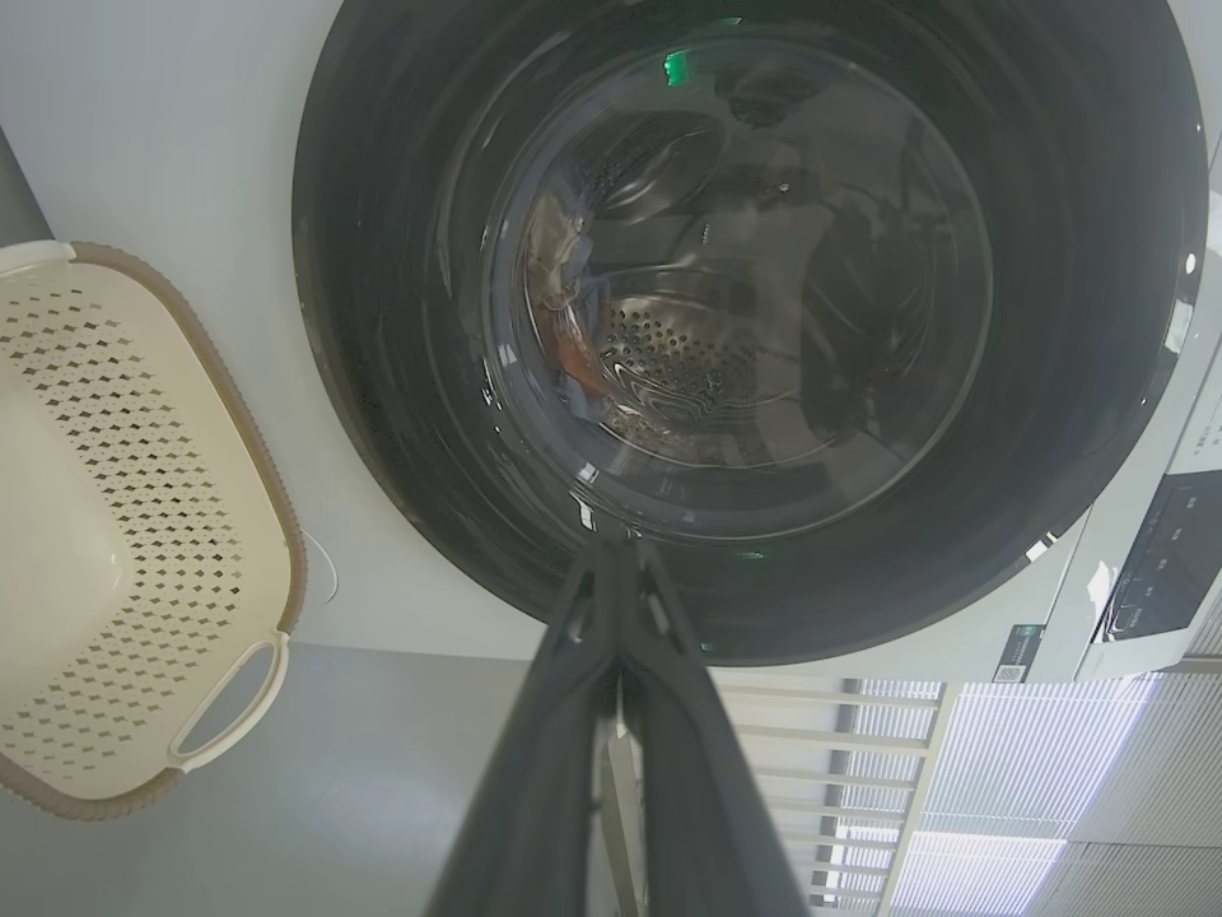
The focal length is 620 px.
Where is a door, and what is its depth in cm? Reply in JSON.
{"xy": [395, 419], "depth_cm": 39.4}
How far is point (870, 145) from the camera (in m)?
0.327
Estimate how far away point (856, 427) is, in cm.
40.1
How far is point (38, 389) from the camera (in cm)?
39.2
